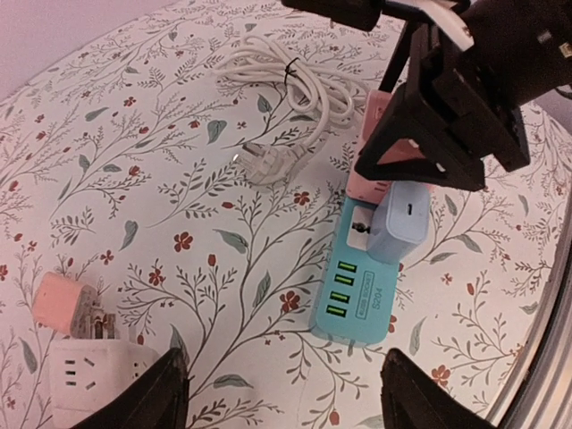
- A person stands in front of the camera, facing it. Which of their hands, left or right, is farther from the pale blue adapter located at column 399, row 223?
A. left
B. right
- B
- If a horizontal line sweeps down the photo from its top edge, which would it touch first, the pale blue adapter located at column 399, row 223 or the teal power strip?
A. the pale blue adapter
B. the teal power strip
- A
